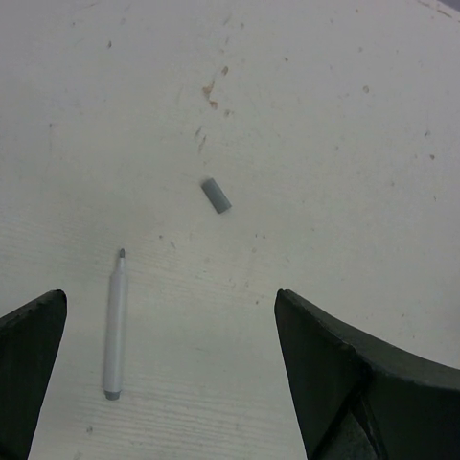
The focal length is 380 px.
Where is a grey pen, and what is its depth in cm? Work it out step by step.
Position in the image: (118, 285)
Edge pixels: (111, 400), (121, 250)
Size in the image = √((121 − 111)² + (400 − 250)²) = 150 px
Physical size ≈ 11.3 cm
Depth = focal length × physical size ÷ size in the image = 380 × 11.3 ÷ 150 = 28.6 cm
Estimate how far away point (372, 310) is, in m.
0.361
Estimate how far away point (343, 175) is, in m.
0.372
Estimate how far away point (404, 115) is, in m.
0.409
